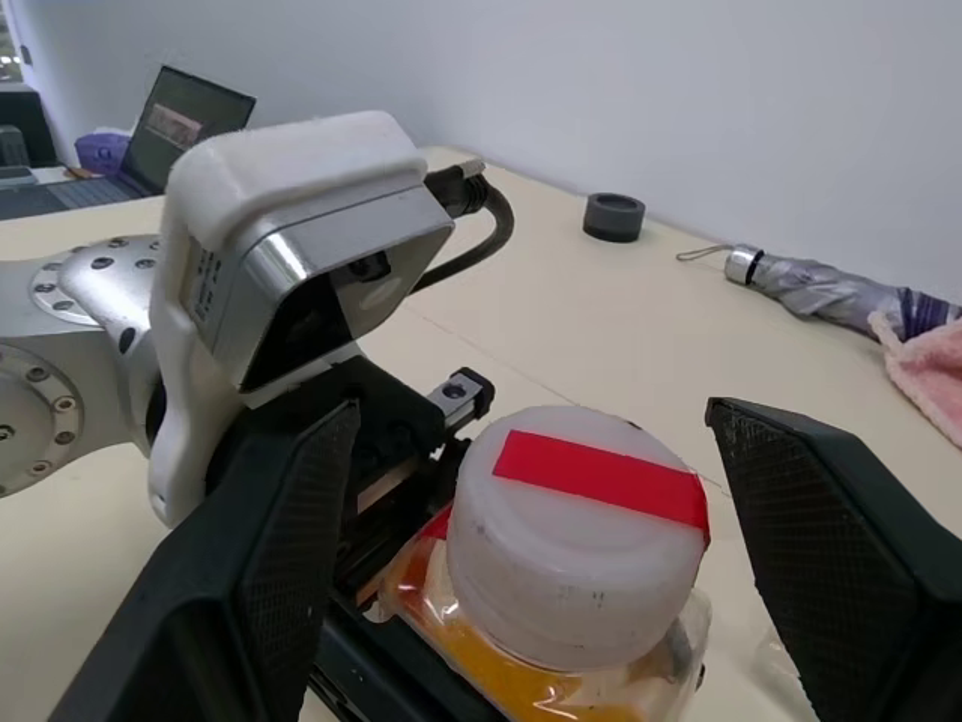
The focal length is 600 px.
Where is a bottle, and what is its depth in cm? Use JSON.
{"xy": [546, 585], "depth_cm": 8.4}
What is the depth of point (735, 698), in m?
0.23
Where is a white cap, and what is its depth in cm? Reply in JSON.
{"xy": [576, 579], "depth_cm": 8.3}
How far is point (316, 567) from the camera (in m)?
0.08
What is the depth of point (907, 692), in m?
0.06
